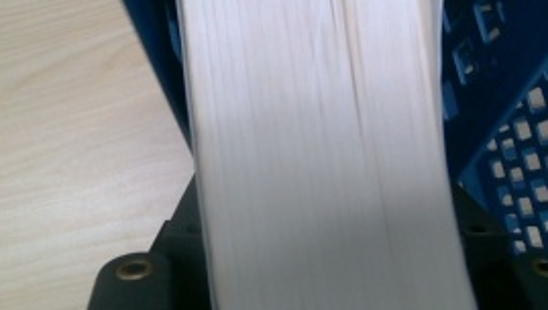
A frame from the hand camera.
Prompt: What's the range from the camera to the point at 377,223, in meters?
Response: ~0.067 meters

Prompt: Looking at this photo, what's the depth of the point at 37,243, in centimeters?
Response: ~29.0 centimeters

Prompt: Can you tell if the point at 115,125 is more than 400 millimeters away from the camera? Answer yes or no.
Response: No

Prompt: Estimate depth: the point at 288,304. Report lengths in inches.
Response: ~2.6 inches

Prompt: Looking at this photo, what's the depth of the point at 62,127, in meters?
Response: ~0.302 meters

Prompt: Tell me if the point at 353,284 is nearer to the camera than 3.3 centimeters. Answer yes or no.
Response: No

